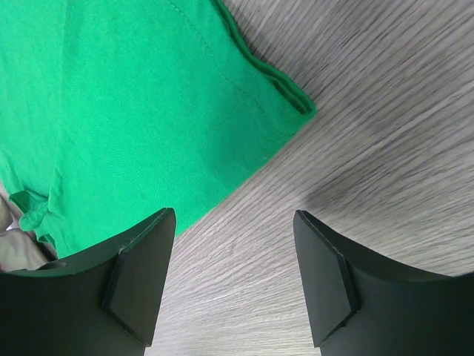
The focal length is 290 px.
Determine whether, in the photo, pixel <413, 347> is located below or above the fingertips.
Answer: In the photo, pixel <413, 347> is below the fingertips.
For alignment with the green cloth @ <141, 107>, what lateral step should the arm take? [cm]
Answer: Maybe 6.1cm left.
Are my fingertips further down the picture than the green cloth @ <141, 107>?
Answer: Yes.
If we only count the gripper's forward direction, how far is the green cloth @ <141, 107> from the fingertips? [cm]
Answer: Around 7.5cm to go.
